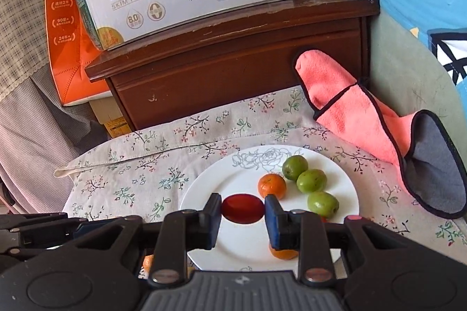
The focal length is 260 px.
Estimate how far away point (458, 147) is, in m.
0.222
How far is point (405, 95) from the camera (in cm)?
32.8
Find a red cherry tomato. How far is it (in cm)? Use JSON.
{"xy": [240, 208], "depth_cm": 13.1}
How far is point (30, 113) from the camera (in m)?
0.463
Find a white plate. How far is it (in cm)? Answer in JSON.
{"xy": [242, 246], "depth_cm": 25.9}
